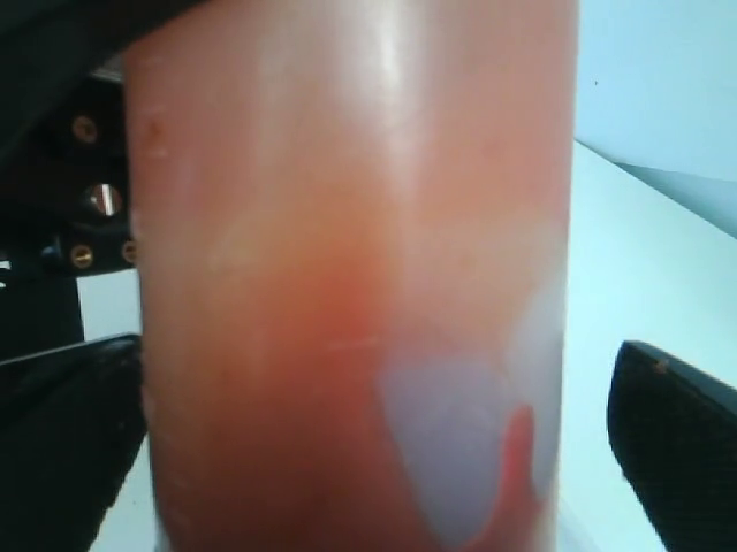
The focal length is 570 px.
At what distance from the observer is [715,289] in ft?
1.353

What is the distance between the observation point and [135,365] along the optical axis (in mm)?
109

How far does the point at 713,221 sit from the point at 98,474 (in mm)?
496

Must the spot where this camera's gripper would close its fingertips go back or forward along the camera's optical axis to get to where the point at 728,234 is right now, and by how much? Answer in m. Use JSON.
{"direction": "forward", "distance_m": 0.335}

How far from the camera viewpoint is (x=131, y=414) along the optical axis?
109 mm

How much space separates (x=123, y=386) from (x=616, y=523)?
29.1 centimetres

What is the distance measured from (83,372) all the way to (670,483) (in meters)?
0.101

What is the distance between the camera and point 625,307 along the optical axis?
41.0 centimetres

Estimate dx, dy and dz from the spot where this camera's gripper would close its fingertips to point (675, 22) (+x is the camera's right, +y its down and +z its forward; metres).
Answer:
(0.204, -0.189, 0.263)

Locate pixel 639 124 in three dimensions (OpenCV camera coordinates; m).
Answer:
(0.224, -0.107, 0.471)

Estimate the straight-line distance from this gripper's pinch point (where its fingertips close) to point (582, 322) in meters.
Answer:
0.322

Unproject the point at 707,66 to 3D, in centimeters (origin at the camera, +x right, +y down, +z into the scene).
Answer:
(22.5, -12.5, 38.0)

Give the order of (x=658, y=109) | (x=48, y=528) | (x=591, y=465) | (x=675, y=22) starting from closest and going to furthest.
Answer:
(x=48, y=528), (x=591, y=465), (x=675, y=22), (x=658, y=109)

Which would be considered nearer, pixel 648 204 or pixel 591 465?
pixel 591 465

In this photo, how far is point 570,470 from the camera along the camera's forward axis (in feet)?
1.073

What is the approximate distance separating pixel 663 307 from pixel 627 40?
20.1 centimetres

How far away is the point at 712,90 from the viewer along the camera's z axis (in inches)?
15.25

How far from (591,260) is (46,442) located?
0.428 metres

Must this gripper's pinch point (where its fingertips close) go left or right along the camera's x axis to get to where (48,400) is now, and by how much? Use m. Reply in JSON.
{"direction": "left", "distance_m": 0.051}

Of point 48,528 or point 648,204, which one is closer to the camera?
point 48,528

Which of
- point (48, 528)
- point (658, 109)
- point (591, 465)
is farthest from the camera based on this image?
point (658, 109)

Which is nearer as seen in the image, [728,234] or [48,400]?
[48,400]

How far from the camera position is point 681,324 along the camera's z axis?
0.393 metres

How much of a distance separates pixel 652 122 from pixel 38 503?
1.595 feet

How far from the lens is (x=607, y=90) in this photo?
480 millimetres

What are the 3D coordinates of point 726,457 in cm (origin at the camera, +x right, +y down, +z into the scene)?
(5.0, 2.8, 8.0)

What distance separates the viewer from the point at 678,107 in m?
0.423
